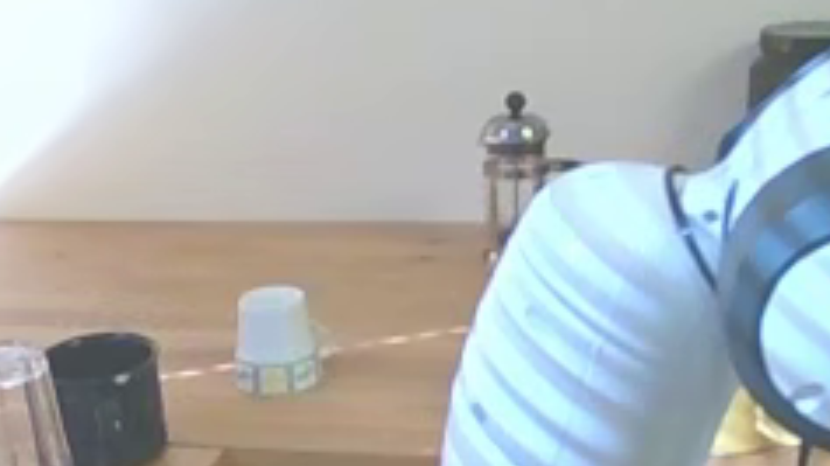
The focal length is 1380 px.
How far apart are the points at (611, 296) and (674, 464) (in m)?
0.087
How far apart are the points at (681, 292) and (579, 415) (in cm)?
6.5
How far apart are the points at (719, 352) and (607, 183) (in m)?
0.084
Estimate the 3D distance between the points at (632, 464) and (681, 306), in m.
0.072
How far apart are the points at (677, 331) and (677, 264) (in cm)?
2.8
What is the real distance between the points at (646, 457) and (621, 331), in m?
0.060
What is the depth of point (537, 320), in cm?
57.1
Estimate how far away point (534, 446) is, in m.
0.582
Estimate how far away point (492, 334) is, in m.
0.599
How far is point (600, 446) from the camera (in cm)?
57.8
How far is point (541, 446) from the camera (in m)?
0.580
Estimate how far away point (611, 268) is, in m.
0.548
